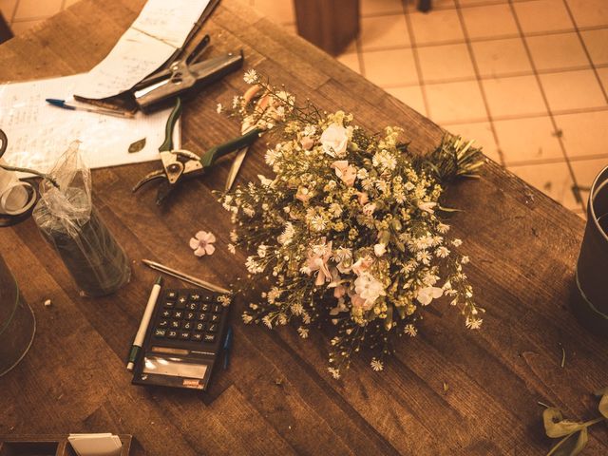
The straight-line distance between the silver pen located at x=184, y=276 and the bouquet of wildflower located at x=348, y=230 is 0.9 feet.
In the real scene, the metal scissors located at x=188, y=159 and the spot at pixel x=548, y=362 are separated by 2.0 feet, point to point.
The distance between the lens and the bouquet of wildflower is 3.9 feet.
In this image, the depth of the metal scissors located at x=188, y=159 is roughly 4.6 feet.
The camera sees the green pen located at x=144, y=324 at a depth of 4.1 feet.
